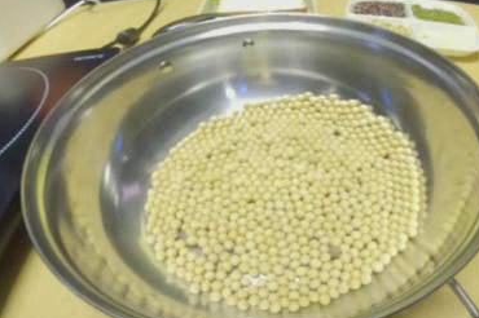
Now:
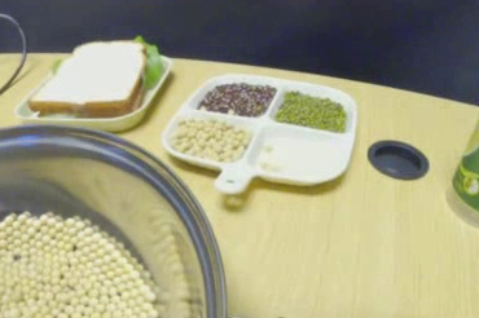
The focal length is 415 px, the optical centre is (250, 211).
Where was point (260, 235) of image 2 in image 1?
hidden
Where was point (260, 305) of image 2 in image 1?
out of view
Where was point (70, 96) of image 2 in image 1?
[251, 7]
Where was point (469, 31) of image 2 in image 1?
out of view
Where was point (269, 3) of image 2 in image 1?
out of view
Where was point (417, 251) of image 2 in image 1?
out of view
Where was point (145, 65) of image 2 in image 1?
out of view
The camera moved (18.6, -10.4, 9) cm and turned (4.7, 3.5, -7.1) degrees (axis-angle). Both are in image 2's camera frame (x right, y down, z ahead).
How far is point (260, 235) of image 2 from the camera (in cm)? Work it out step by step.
Match in image 1: hidden, so can't triangulate
Depth ≈ 29.0 cm
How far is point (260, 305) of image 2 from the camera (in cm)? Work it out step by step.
Match in image 1: out of view, so can't triangulate
Depth ≈ 24.9 cm
